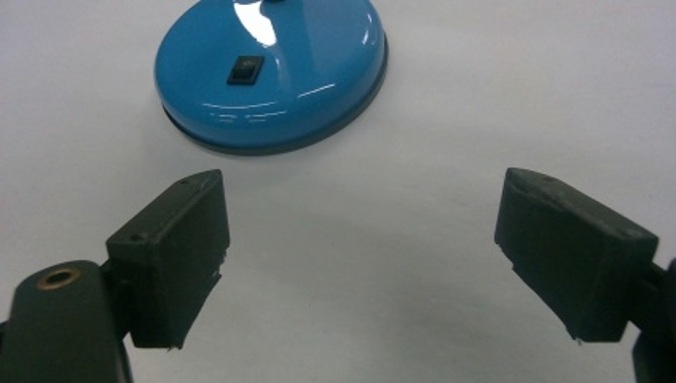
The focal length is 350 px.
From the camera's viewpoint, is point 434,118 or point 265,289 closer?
point 265,289

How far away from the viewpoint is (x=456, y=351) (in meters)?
0.129

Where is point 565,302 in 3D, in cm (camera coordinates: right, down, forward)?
(4.9, 2.4, 7.4)

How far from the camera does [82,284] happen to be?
62mm

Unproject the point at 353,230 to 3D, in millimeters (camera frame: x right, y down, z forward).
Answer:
(7, 18, 159)

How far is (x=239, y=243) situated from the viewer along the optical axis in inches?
6.37

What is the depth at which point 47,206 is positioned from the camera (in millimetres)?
186

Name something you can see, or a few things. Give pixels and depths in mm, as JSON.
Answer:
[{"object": "small black switch", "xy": [244, 69], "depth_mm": 185}]

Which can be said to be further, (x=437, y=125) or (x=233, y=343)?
(x=437, y=125)

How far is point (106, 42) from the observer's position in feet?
0.859

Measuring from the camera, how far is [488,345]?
0.422 feet

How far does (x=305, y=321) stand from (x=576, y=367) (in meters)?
0.100

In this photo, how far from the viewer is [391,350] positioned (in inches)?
5.18

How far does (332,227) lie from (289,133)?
0.055 metres

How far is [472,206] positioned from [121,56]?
25.9cm

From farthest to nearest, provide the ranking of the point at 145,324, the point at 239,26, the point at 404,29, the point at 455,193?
the point at 404,29
the point at 239,26
the point at 455,193
the point at 145,324

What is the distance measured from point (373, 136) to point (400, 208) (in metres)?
0.045

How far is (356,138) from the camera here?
0.186 meters
